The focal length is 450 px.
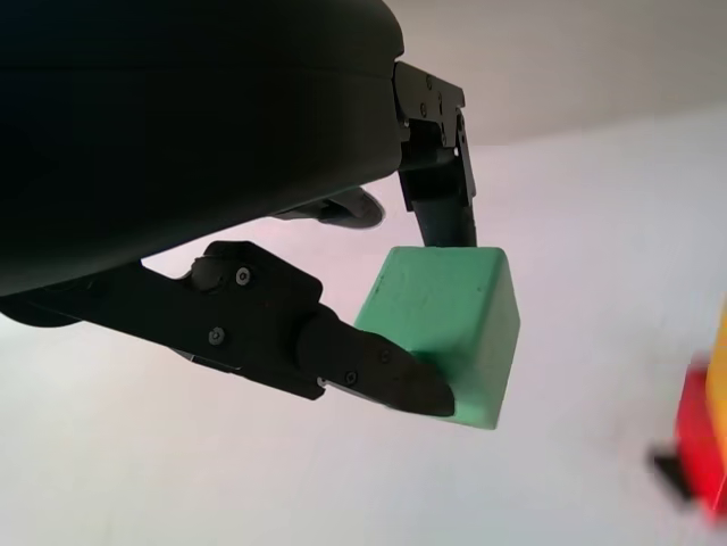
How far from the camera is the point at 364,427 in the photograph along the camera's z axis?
0.844 feet

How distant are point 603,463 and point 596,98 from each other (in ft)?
1.278

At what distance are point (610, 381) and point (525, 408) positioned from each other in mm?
51

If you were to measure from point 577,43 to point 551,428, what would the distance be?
423 millimetres

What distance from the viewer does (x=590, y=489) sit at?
0.662ft

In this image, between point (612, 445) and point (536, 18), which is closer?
point (612, 445)

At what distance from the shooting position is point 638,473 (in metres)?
0.204

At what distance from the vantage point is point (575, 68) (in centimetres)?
46.9

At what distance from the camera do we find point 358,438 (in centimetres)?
25.2

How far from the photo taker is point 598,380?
24.9cm

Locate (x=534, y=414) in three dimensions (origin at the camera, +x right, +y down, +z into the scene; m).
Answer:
(0.093, 0.079, 0.240)

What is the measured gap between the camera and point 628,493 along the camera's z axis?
0.650 feet

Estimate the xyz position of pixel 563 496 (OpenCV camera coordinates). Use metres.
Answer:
(0.092, 0.104, 0.202)

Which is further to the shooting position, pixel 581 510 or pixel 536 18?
pixel 536 18

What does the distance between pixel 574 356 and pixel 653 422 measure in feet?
0.181

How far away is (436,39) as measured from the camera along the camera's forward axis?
49.4 cm

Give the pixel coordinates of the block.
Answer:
[444,323]
